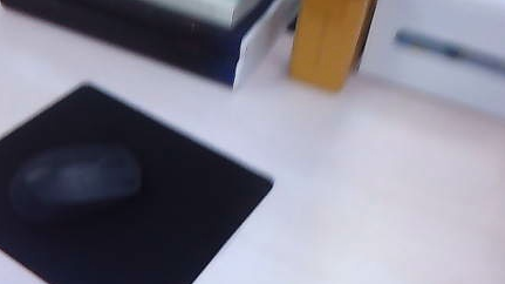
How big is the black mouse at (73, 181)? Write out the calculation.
Real size ~ 9.8 cm
Opposite edges: (9, 196), (139, 167)
Size in pixels = sqrt((139 - 9)**2 + (196 - 167)**2) = 133 px
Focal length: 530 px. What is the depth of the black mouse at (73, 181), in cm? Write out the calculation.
Distance = focal length * real size / size in pixels = 530 * 9.8 / 133 = 39.1 cm
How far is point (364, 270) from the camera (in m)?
0.403
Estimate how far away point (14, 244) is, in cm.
39.3
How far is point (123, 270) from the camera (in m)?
0.385
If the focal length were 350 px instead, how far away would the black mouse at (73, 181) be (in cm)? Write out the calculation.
Distance = focal length * real size / size in pixels = 350 * 9.8 / 133 = 25.8 cm
